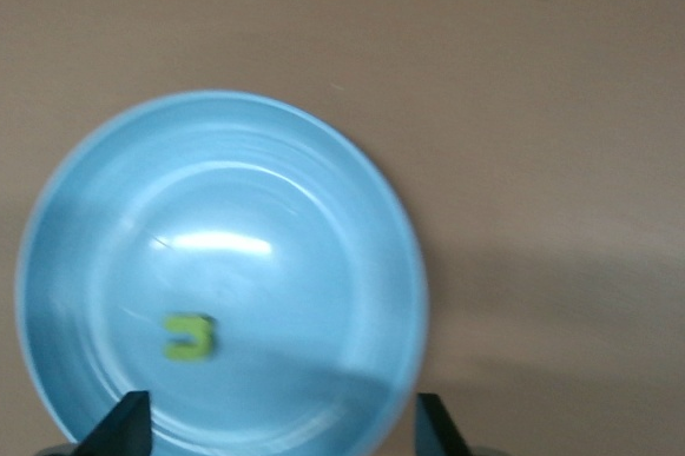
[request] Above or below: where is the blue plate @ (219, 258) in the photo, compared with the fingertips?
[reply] above
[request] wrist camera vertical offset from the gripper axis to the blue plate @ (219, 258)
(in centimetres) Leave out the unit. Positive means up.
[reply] 5.0
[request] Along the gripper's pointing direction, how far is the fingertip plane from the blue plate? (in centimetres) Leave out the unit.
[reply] 7.3
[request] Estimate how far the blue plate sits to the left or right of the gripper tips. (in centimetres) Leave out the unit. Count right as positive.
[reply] -3.6
